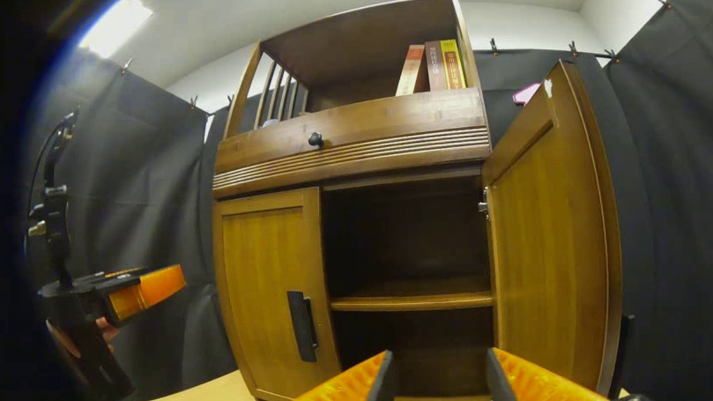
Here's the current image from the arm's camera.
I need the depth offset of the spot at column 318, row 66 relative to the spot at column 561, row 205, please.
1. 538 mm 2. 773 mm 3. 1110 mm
2
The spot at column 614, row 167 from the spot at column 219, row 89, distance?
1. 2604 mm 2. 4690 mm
1
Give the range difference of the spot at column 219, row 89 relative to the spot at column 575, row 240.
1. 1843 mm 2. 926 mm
1
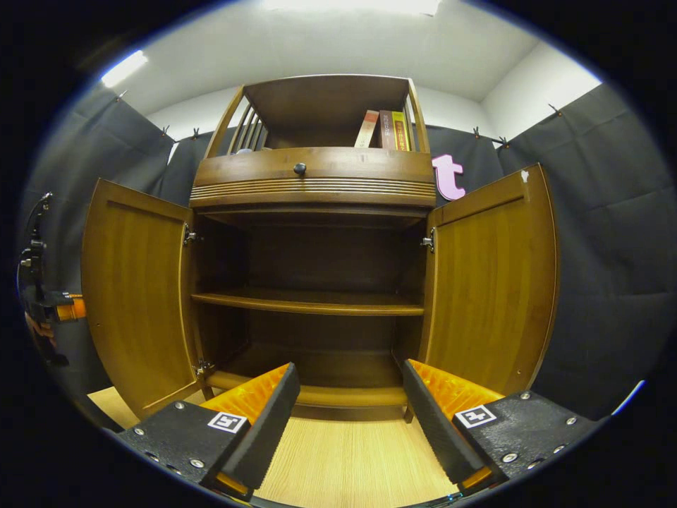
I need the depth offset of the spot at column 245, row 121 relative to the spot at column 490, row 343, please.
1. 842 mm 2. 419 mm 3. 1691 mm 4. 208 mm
2
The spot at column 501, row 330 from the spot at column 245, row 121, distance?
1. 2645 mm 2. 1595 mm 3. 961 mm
3
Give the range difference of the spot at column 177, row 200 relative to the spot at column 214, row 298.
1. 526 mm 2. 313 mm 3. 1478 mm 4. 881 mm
1
